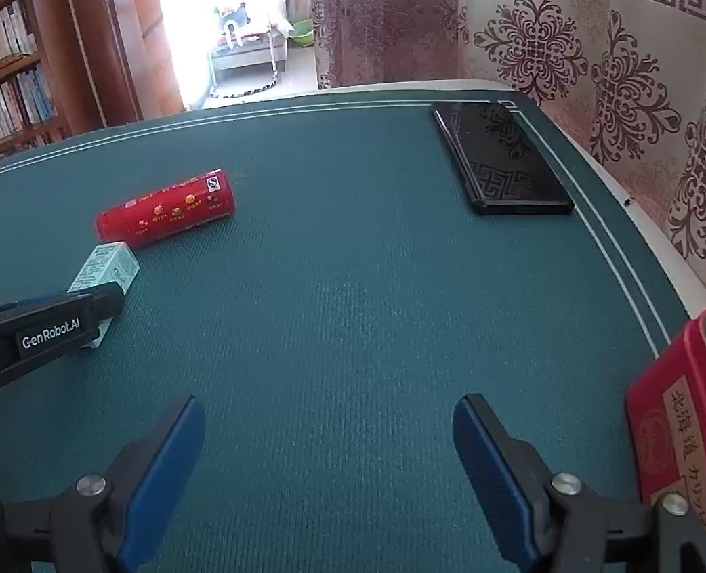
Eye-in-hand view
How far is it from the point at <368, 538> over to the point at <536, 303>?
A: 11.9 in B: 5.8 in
B
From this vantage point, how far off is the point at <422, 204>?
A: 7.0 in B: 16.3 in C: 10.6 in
C
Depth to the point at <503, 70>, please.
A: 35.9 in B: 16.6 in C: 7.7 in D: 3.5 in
B
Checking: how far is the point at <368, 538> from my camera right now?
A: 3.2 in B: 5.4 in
B
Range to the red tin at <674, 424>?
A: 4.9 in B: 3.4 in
A
